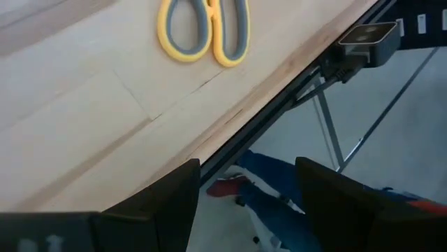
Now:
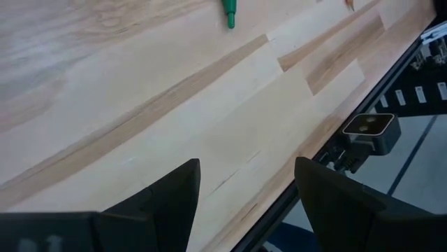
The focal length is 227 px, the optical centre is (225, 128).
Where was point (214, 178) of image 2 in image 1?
[195, 76]
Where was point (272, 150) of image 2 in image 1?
[261, 54]
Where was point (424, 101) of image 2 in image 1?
[424, 31]
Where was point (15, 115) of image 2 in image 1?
out of view
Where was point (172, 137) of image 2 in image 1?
[144, 20]
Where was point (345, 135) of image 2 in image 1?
[341, 46]
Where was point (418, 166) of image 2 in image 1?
[398, 111]
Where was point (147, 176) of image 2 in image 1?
[116, 63]
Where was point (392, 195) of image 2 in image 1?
[370, 137]
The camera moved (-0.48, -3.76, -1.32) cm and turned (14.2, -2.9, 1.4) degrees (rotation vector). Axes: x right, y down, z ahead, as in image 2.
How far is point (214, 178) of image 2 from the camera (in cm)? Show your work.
Same point in image 1: (195, 76)
Lens distortion: small
Without the rotation = (195, 76) rotated by (-14.2, 2.9, -1.4) degrees = (207, 134)
Shift in y = 134 - 178 = -44 px
Pixels from centre = 134 - 128 = 6 px
Depth = (focal length * move down - pixels from centre * move ahead) / shift = (227 * (-3.76) - 6 * (-1.32)) / (-44) = (-853.52 - (-7.92)) / (-44) = -845.6 / (-44) = 19.2 cm
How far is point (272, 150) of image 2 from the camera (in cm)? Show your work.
Same point in image 1: (261, 54)
Lens distortion: small
Without the rotation = (261, 54) rotated by (-14.2, 2.9, -1.4) degrees = (270, 111)
Shift in y = 111 - 150 = -39 px
Pixels from centre = 111 - 128 = -17 px
Depth = (focal length * move down - pixels from centre * move ahead) / shift = (227 * (-3.76) - (-17) * (-1.32)) / (-39) = (-853.52 - 22.44) / (-39) = -875.96 / (-39) = 22.5 cm
